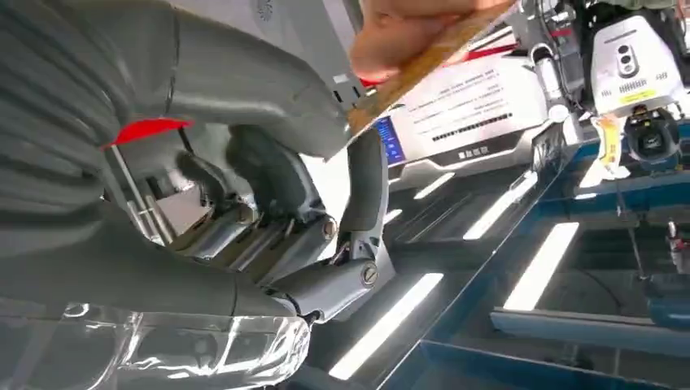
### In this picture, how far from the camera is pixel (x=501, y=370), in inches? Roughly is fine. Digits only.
82

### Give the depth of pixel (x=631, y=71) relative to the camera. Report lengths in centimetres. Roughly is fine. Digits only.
145

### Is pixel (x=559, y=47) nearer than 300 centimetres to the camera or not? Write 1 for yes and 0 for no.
1

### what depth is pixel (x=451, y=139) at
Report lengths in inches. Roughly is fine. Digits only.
374

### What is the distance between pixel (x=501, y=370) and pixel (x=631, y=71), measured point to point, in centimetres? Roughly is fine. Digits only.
171

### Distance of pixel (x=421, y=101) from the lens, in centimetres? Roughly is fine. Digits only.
960

